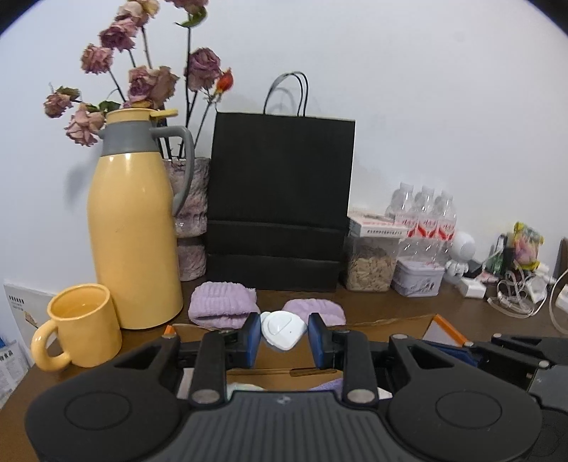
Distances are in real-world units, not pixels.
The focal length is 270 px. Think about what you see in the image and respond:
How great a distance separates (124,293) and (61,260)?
53.0 centimetres

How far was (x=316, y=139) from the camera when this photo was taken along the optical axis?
0.425 metres

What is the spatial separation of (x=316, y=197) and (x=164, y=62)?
47.8 centimetres

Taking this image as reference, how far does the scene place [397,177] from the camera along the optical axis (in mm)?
559

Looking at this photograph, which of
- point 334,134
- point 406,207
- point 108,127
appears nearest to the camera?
point 108,127

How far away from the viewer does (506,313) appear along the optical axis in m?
0.432

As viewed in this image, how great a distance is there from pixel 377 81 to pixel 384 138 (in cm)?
13.9

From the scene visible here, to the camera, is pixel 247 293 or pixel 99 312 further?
pixel 247 293

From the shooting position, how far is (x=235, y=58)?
1.478 feet

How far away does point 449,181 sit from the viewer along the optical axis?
0.564 meters

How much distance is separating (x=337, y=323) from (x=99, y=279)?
33.8cm

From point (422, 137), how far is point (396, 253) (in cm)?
30.4

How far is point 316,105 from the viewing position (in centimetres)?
49.9

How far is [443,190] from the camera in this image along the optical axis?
0.568 metres

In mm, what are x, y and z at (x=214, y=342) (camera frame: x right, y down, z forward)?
(-26, 31, 90)

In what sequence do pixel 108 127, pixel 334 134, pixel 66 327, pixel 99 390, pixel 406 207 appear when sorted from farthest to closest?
pixel 406 207
pixel 334 134
pixel 108 127
pixel 66 327
pixel 99 390

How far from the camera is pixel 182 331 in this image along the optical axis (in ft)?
0.844

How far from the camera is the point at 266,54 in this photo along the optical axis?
451 millimetres

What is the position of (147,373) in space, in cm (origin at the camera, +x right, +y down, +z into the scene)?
(-4.0, 3.5, 6.5)

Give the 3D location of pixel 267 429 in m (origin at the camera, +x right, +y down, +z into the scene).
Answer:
(-0.004, 0.037, 0.048)

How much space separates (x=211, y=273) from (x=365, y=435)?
0.481m

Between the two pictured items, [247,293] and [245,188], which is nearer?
[247,293]

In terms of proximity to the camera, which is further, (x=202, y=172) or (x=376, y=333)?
(x=202, y=172)
